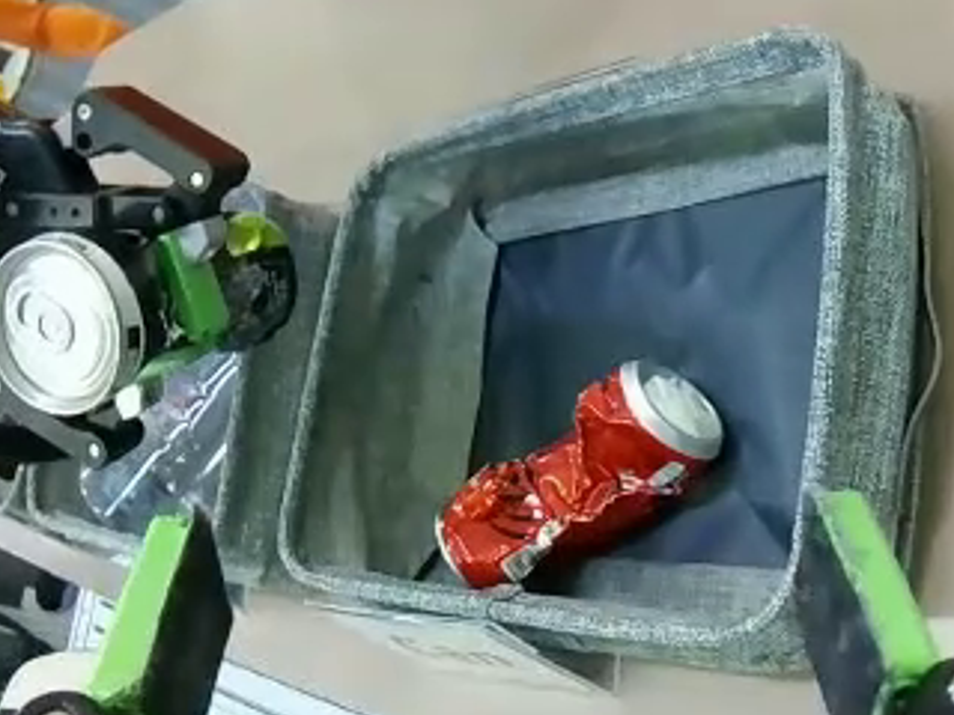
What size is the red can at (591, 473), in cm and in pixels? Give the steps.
Physical size ≈ 12.9 cm
Edges: (461, 574), (700, 390)
Size in pixels = √((700 − 461)² + (574 − 390)²) = 302 px
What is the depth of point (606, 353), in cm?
49.6
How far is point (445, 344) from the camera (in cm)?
56.8
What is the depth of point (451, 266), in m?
0.577
